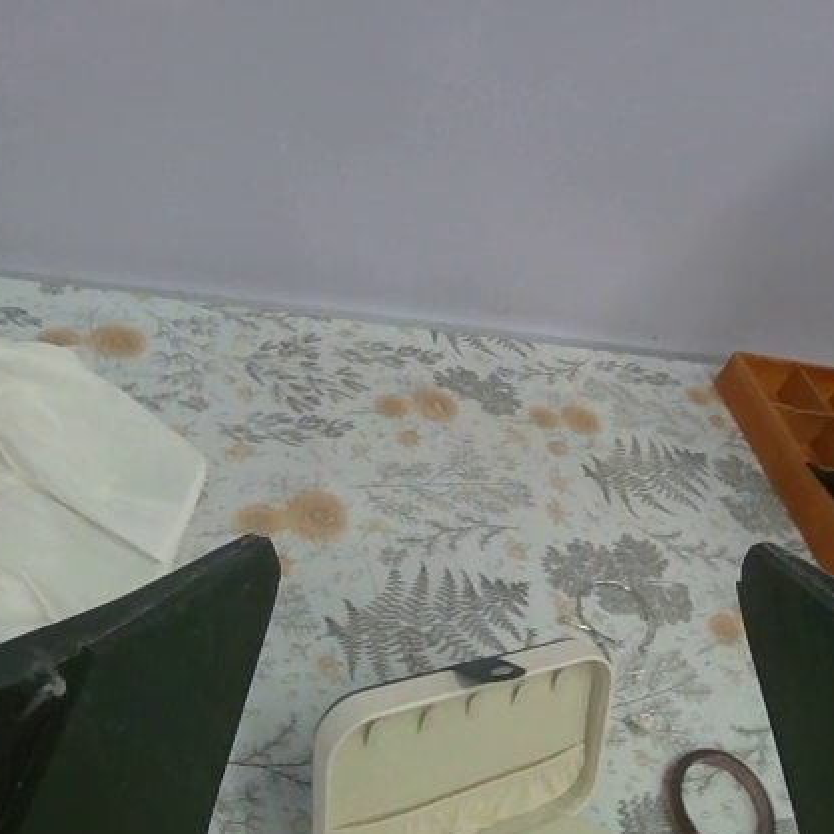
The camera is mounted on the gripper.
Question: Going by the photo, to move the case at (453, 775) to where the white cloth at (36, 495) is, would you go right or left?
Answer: left

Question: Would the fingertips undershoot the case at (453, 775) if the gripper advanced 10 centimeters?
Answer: no

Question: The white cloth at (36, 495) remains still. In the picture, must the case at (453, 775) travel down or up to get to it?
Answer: up

